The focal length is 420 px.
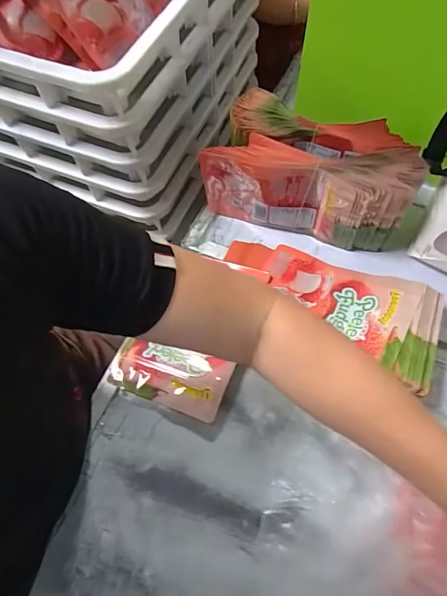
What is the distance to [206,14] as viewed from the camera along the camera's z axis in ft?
1.992

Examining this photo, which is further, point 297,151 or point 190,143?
point 190,143

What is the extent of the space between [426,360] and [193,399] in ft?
0.974

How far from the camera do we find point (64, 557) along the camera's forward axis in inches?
18.83

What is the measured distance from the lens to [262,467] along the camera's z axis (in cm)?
51.6

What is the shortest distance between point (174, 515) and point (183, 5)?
2.125ft

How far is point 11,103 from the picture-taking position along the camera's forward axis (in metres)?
0.565

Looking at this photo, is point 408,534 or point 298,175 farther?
point 298,175

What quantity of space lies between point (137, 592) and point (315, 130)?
1.954ft

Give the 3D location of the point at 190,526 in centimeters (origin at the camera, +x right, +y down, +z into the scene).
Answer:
(-3.7, 26.1, 49.4)

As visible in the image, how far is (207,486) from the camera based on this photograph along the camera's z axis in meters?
0.512

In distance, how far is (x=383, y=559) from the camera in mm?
438

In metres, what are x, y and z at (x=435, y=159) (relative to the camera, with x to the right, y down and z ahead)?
(0.288, -0.189, 0.550)

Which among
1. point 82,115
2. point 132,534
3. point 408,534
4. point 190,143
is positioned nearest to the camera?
point 408,534

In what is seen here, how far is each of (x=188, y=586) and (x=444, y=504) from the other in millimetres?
299

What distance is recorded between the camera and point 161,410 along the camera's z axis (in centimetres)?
55.5

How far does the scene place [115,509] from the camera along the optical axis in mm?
502

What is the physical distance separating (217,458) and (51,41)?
1.797 feet

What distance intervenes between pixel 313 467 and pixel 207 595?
17.3 cm

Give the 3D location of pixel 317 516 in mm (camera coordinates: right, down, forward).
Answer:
(107, 248, 483)

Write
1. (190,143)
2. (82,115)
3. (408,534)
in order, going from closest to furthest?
(408,534), (82,115), (190,143)

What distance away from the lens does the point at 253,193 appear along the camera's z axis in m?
0.619

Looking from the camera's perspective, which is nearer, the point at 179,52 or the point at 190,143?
the point at 179,52
